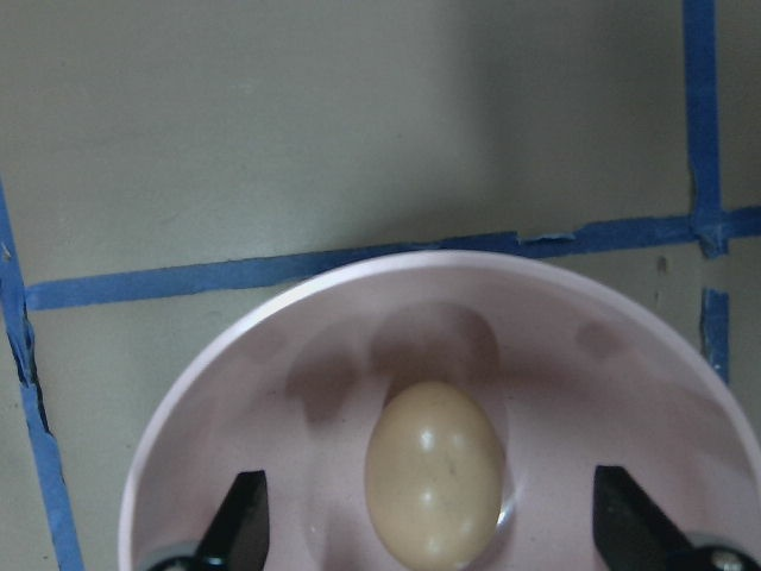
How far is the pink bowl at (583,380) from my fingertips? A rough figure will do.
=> 2 inches
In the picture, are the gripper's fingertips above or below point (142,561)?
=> above
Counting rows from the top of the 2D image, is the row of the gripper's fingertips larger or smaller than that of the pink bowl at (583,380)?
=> larger
